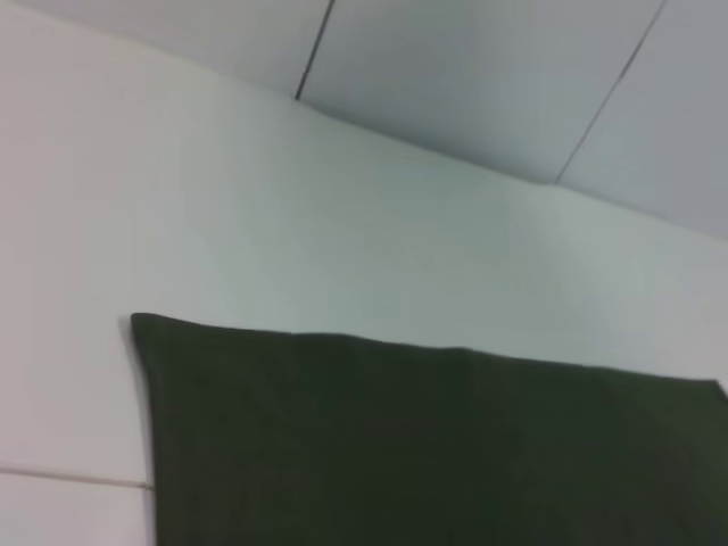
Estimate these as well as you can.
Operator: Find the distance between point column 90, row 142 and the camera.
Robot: 54.6cm.
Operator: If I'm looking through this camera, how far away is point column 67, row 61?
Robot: Around 65.0cm.
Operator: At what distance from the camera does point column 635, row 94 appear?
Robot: 88.5cm from the camera.
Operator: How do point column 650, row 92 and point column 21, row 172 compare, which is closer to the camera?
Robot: Point column 21, row 172 is closer to the camera.
